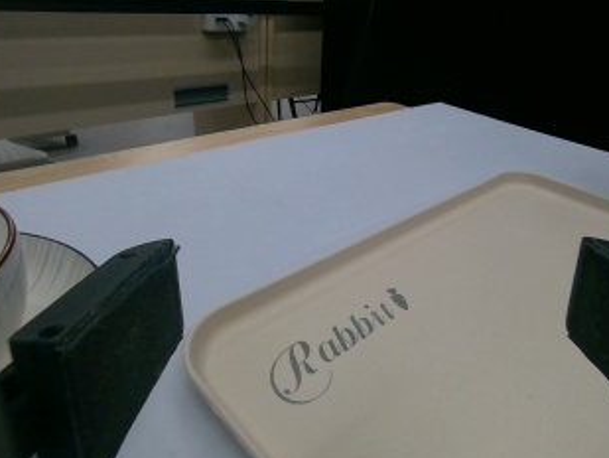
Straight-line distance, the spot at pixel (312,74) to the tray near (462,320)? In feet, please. 4.9 ft
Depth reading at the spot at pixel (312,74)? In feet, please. 5.2 ft
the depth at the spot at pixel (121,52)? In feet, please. 4.1 ft
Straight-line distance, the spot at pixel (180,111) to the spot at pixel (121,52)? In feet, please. 0.8 ft
